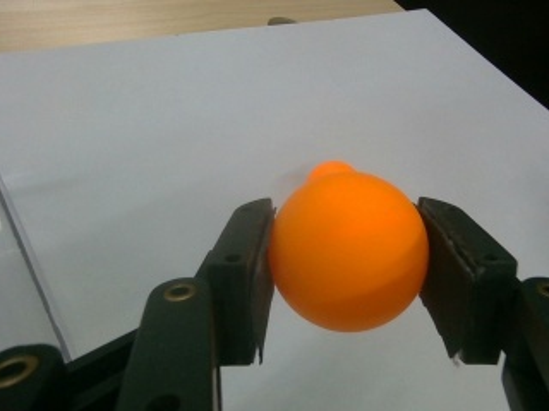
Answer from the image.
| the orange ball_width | 33 mm |
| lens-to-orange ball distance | 70 mm |
